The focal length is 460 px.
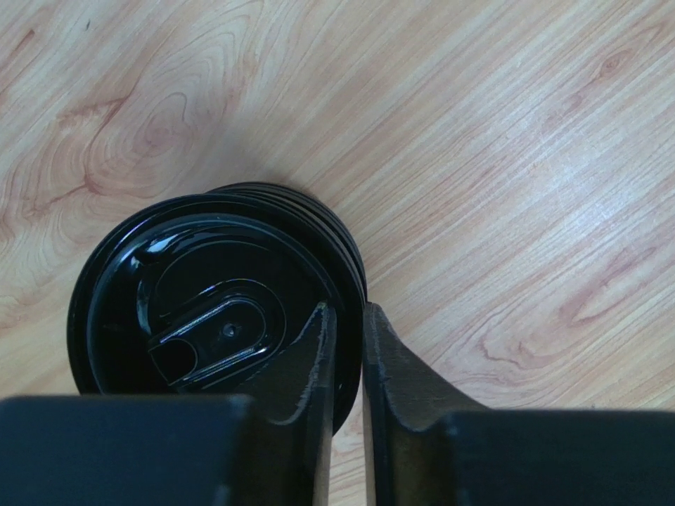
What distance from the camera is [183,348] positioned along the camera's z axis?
153mm

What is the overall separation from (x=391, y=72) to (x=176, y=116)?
94 mm

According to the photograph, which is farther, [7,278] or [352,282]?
[7,278]

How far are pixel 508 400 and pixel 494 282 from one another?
0.064 m

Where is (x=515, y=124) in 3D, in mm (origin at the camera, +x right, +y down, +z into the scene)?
(74, -54, 187)

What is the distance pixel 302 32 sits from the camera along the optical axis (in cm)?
18.5

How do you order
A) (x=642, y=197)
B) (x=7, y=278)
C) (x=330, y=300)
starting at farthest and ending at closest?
(x=7, y=278) > (x=642, y=197) > (x=330, y=300)

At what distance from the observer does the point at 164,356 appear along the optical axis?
153 mm

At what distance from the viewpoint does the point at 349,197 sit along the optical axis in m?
0.203

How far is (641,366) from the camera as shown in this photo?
8.38 inches

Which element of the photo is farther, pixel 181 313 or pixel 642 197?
pixel 642 197

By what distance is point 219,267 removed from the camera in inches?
5.97

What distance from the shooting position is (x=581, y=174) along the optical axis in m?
0.191

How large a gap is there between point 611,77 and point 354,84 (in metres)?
0.104

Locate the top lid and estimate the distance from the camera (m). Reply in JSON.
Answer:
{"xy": [204, 317], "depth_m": 0.153}

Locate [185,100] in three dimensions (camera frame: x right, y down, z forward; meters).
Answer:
(-0.065, -0.065, 0.197)

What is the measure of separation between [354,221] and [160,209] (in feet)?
0.291

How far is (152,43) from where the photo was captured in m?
0.192
